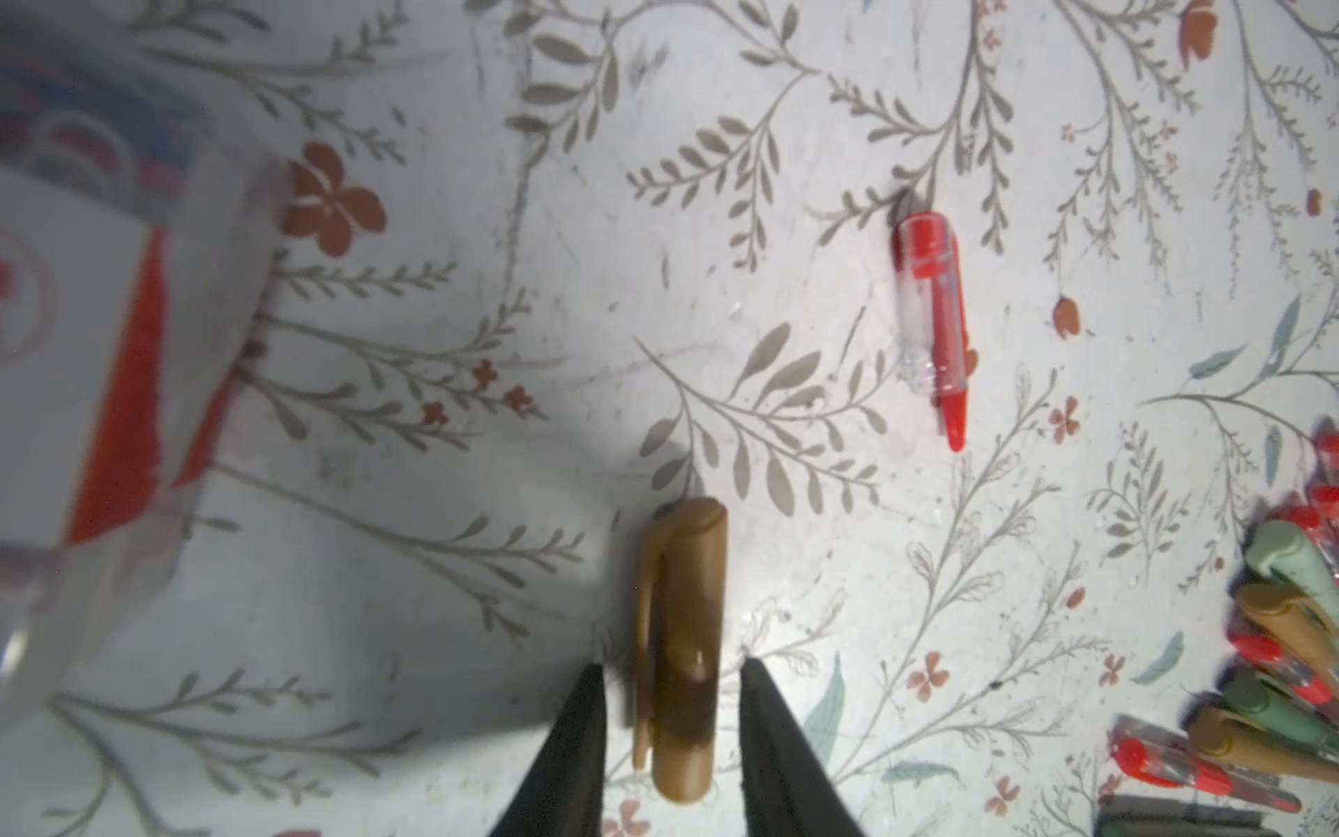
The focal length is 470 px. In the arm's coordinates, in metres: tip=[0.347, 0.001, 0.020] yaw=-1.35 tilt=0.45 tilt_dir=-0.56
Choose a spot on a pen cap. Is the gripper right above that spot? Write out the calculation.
Pen cap: pixel (932, 344)
Going straight down, the gripper lands at: (669, 683)
Error right in the image: about 0.063 m
Error up in the image: about 0.064 m
Image right, in the arm's axes = (cos(yaw), sin(yaw)) = (cos(-1.35), sin(-1.35)) = (0.219, -0.976)
Image up, in the arm's axes = (-sin(yaw), cos(yaw)) = (0.976, 0.219)
Move = error right * image right + error up * image up = 0.063 * (0.219, -0.976) + 0.064 * (0.976, 0.219) = (0.076, -0.047) m
New position = tip + move = (0.347, 0.001) + (0.076, -0.047) = (0.423, -0.046) m
Length of the move = sqrt(0.076^2 + (-0.047)^2) = 0.089 m
Lined up (within 0.02 m)? 0.089 >= 0.02, so no
